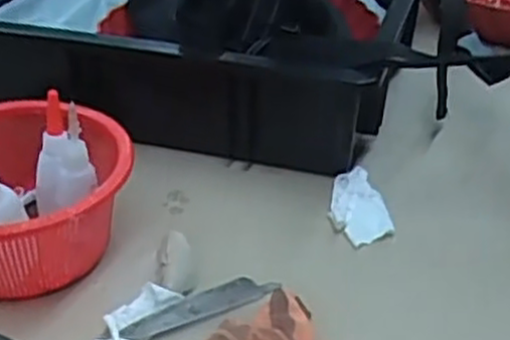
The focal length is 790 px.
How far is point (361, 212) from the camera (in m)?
0.56
